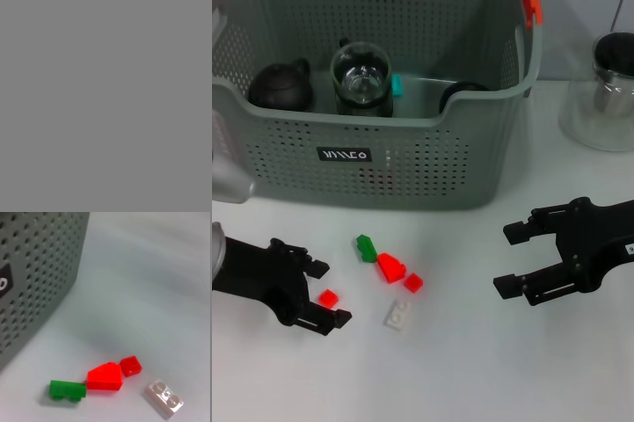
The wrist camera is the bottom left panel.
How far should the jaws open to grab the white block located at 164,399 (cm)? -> 1.8
